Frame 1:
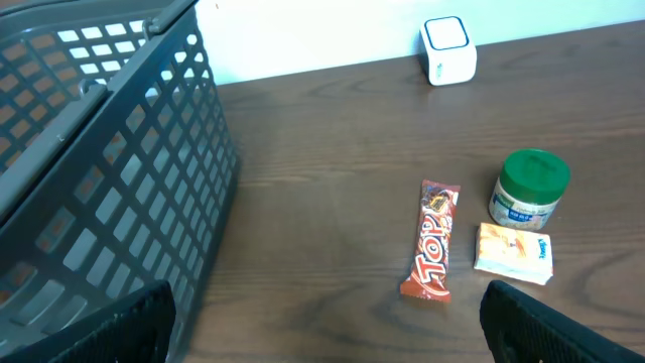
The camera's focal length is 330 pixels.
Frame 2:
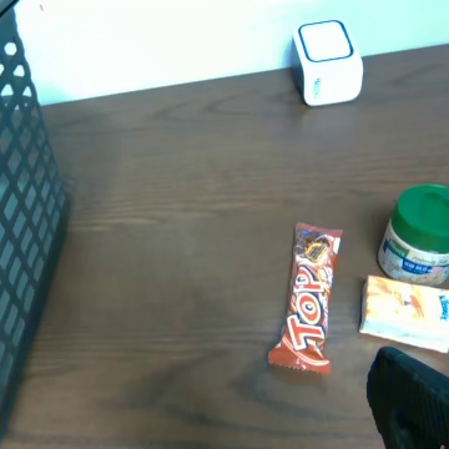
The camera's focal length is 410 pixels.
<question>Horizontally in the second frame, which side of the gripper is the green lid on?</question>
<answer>right</answer>
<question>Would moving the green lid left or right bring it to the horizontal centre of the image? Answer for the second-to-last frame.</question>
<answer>left</answer>
